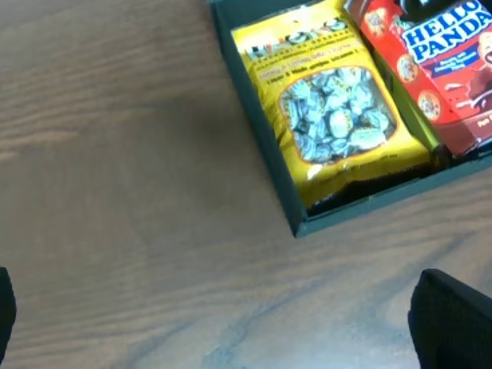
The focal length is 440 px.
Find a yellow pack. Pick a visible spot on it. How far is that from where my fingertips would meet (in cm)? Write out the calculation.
Where the fingertips would meet: pixel (204, 292), depth ≈ 9.5 cm
Yellow pack: pixel (348, 143), depth ≈ 33.4 cm
Ahead = object depth − fingertip depth = 33.4 − 9.5 = 23.9 cm
Right of the fingertips ≈ 10.8 cm
Down from the fingertips ≈ -3.0 cm
Total distance = √(ahead² + right² + down²) = √(23.9² + 10.8² + (-3.0)²) = 26.4 cm
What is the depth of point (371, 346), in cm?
31.5
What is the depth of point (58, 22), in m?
0.45
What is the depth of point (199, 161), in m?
0.38
